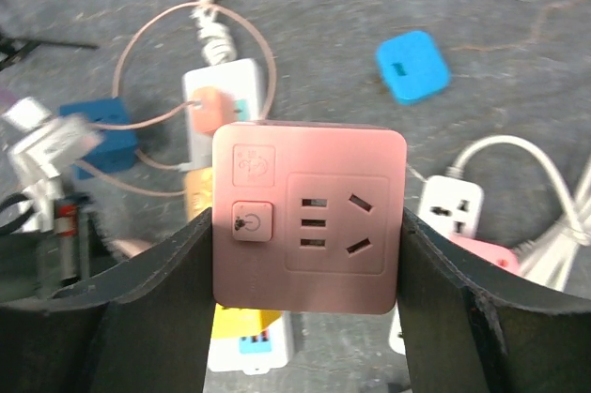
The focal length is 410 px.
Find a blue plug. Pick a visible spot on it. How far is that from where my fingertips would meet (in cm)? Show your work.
Where the fingertips would meet: pixel (307, 215), depth ≈ 15.0 cm
Blue plug: pixel (414, 71), depth ≈ 38.4 cm
Forward = object depth - fingertip depth = 38.4 - 15.0 = 23.4 cm
Right of the fingertips ≈ 9.9 cm
Down from the fingertips ≈ -10.9 cm
Distance = √(forward² + right² + down²) = √(23.4² + 9.9² + (-10.9)²) = 27.6 cm
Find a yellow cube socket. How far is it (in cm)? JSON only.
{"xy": [238, 322], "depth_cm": 31.9}
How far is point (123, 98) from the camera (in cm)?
47.1
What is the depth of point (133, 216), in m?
0.448
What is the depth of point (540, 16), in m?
0.391
